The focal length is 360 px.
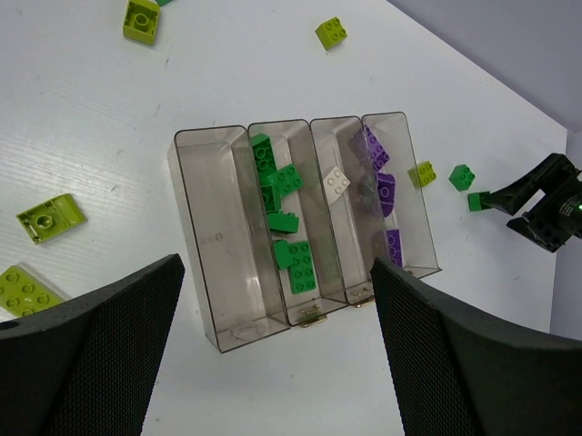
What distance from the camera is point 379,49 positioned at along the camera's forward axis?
552 mm

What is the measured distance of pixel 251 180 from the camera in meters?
0.40

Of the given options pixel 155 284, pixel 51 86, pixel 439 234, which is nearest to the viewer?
pixel 155 284

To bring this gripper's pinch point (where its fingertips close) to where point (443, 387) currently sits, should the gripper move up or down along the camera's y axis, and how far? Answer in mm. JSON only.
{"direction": "down", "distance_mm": 22}

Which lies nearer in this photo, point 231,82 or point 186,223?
point 186,223

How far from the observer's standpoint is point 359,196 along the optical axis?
0.49 m

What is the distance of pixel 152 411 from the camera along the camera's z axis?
1.233 feet

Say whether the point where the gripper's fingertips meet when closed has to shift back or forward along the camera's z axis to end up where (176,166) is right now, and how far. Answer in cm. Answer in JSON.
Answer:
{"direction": "forward", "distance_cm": 21.7}

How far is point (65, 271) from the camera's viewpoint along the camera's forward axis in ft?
1.15

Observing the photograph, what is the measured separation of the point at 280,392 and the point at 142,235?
0.25 meters

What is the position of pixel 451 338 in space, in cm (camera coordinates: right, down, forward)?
(3.6, 2.6, 7.8)

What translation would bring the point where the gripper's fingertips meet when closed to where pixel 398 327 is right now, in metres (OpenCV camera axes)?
(0.042, 0.017, -0.033)

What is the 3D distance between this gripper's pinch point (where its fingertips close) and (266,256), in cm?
26.0

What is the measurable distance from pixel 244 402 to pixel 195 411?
2.22 inches

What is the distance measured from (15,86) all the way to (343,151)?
14.92 inches

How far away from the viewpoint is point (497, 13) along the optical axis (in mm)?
549

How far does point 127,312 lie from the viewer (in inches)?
4.02

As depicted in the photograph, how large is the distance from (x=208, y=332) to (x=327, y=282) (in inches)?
6.19

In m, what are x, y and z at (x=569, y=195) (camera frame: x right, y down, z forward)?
(0.367, -0.032, 0.461)

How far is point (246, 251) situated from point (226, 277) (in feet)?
0.13

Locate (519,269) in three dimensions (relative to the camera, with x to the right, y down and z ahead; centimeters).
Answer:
(43.2, 9.2, 66.2)

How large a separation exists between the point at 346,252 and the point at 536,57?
495mm

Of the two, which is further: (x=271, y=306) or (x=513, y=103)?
(x=513, y=103)

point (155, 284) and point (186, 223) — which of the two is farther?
point (186, 223)

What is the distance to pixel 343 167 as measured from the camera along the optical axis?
0.51 meters

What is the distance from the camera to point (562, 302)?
28.24 inches

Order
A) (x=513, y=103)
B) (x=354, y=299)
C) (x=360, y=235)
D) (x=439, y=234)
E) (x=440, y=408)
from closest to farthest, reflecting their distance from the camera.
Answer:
(x=440, y=408) < (x=354, y=299) < (x=360, y=235) < (x=439, y=234) < (x=513, y=103)
